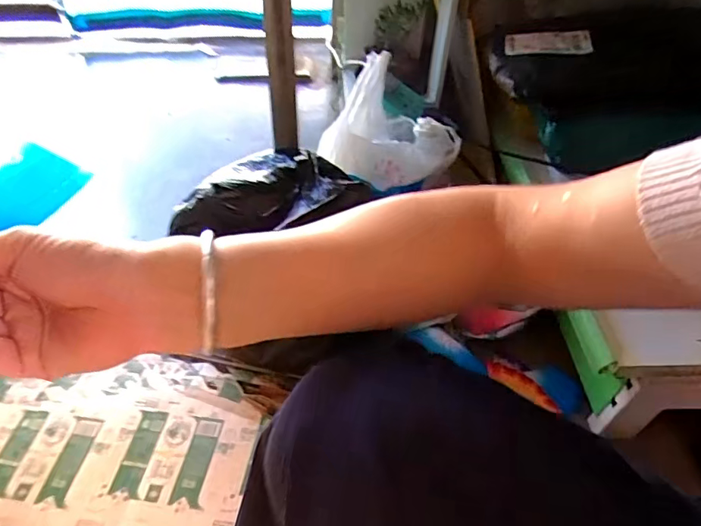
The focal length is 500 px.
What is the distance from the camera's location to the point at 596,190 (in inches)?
10.18

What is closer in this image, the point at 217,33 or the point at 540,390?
the point at 540,390

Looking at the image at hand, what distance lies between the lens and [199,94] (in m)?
1.456

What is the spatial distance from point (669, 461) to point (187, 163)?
44.12 inches

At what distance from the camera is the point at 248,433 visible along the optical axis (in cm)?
69.9

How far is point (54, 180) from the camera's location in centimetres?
31.9

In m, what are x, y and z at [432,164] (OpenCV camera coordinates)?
(0.140, -0.169, 0.844)

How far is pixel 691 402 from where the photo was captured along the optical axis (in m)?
0.658

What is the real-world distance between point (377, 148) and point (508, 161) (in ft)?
0.741

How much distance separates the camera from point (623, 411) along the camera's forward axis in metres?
0.669

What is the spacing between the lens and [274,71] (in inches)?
30.59

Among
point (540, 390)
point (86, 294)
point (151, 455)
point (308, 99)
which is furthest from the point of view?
point (308, 99)

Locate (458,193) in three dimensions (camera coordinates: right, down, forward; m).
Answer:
(0.067, -0.043, 0.307)

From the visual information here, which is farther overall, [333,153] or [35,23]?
[35,23]

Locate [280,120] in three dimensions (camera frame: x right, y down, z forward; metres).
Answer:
(-0.118, -0.239, 0.829)

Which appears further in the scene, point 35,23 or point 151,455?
point 35,23

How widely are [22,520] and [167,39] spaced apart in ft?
4.783

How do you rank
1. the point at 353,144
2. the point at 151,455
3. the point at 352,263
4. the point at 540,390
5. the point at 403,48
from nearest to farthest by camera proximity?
the point at 352,263, the point at 151,455, the point at 540,390, the point at 353,144, the point at 403,48

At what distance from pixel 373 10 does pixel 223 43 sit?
0.726 metres

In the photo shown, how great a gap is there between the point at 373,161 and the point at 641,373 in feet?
1.713

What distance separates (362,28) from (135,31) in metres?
0.838

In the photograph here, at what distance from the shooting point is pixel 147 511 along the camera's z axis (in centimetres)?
63.0

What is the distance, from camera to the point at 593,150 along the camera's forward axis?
79.5 centimetres
